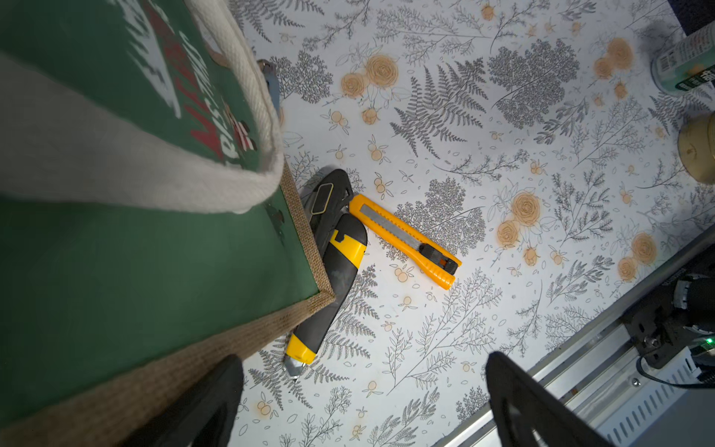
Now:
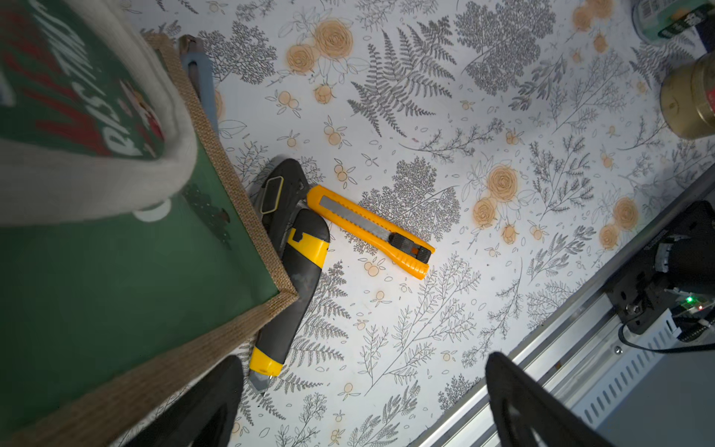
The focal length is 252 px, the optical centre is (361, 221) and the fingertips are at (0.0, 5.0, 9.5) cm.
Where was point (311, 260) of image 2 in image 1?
[349, 260]
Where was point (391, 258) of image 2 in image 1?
[420, 267]
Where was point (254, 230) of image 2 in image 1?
[303, 232]
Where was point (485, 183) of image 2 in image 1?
[509, 207]
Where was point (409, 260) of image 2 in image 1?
[436, 270]
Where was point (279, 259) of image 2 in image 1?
[321, 261]
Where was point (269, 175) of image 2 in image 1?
[320, 182]
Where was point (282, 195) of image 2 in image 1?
[331, 199]
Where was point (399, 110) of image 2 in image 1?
[435, 135]
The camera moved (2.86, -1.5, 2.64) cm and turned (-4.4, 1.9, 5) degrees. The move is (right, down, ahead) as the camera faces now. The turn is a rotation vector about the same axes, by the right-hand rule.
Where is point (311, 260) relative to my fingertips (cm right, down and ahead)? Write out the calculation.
Match in image 1: (349, 260)
Lens distortion: small
With the camera's turn undone = (349, 260) rotated by (4.4, -1.9, -5) degrees = (343, 242)
Shift in x = 343 − 311 = 32 px
Pixels from centre = 343 − 361 = -18 px
Depth = (focal length × move right − pixels from centre × move ahead) ÷ shift = (252 × 2.86 − (-18) × 2.64) ÷ 32 = (720.72 − (-47.52)) ÷ 32 = 768.24 ÷ 32 = 24.0 cm
Right of the camera ≈ -4.8 cm
Down from the camera ≈ 3.5 cm
Offset = (right, down, depth) − fingertips = (-4.8, 3.5, 24.0) − (0.0, 5.0, 9.5) = (-4.8, -1.5, 14.5) cm
Between the fingers? no
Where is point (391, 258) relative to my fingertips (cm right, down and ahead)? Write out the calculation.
Match in image 1: (420, 267)
Lens distortion: small
With the camera's turn undone = (420, 267) rotated by (4.4, -1.9, -5) degrees = (414, 242)
Shift in x = 414 − 391 = 23 px
Pixels from centre = 414 − 361 = 53 px
Depth = (focal length × move right − pixels from centre × move ahead) ÷ shift = (252 × 2.86 − 53 × 2.64) ÷ 23 = (720.72 − 139.92) ÷ 23 = 580.8 ÷ 23 = 25.3 cm
Right of the camera ≈ 3.0 cm
Down from the camera ≈ 3.5 cm
Offset = (right, down, depth) − fingertips = (3.0, 3.5, 25.3) − (0.0, 5.0, 9.5) = (3.0, -1.5, 15.8) cm
Between the fingers? no
